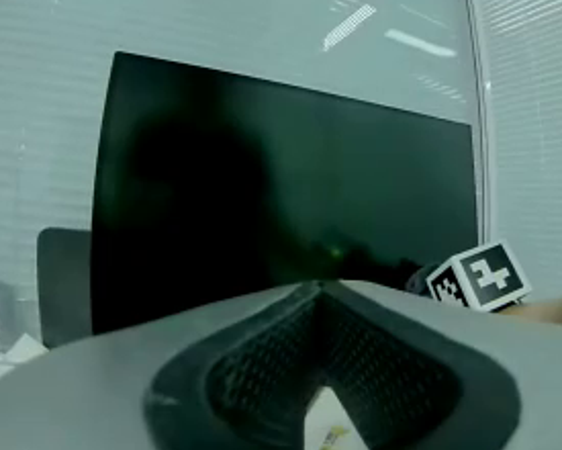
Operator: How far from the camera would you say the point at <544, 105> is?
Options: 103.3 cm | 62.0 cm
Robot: 62.0 cm
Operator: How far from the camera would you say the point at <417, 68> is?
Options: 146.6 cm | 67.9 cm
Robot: 67.9 cm
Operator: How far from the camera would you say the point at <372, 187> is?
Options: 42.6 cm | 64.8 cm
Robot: 42.6 cm
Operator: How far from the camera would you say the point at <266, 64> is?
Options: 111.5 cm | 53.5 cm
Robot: 53.5 cm
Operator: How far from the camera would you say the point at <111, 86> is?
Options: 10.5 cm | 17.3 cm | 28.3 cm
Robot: 28.3 cm
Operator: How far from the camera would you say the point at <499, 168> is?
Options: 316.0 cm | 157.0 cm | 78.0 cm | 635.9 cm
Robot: 78.0 cm
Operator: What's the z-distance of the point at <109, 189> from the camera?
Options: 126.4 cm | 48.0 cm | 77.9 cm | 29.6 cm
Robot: 29.6 cm
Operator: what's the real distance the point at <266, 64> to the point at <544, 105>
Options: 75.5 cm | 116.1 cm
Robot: 75.5 cm
